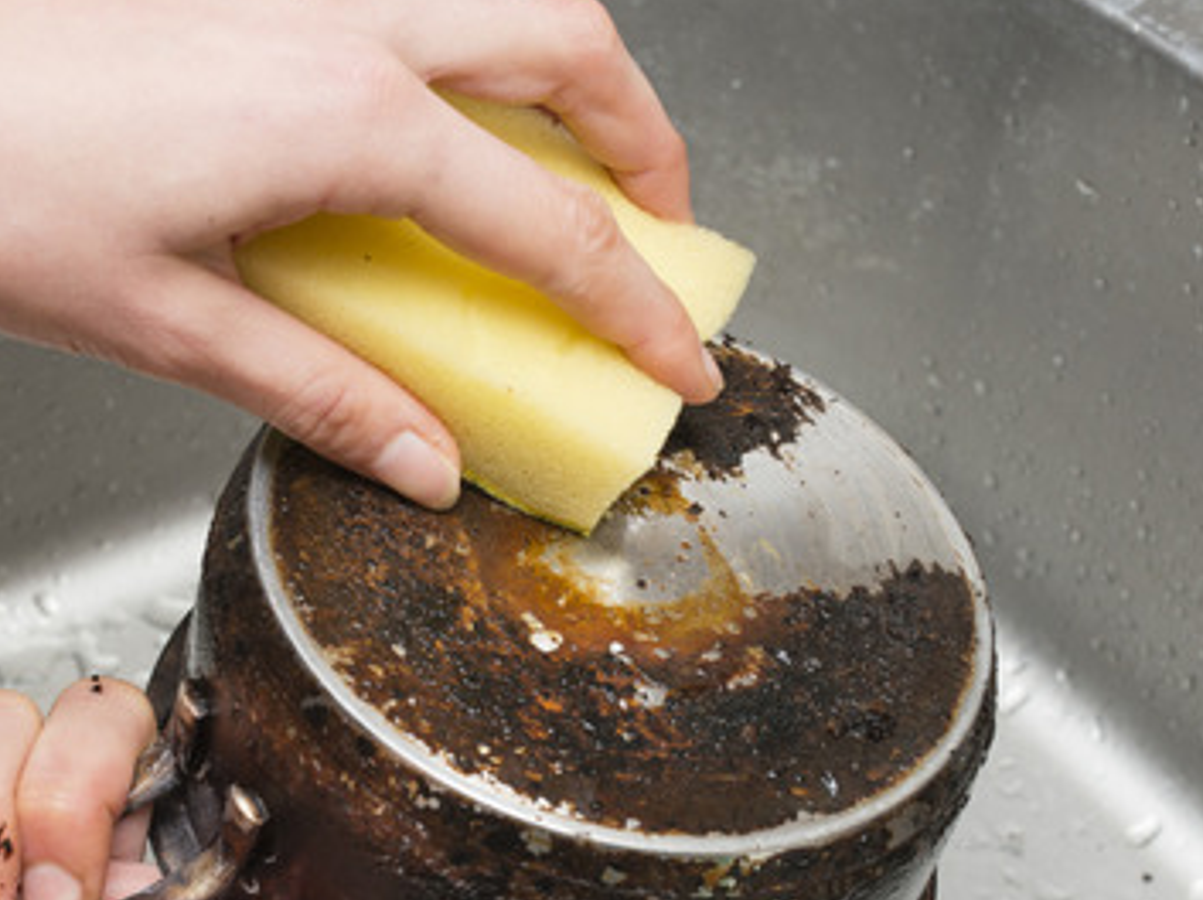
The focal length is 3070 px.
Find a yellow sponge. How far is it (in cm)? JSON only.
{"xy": [506, 335], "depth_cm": 56.0}
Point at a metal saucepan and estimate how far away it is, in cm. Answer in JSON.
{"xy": [553, 768], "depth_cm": 51.9}
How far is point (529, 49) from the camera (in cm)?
56.4
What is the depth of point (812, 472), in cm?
58.3
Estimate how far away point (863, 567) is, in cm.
56.4
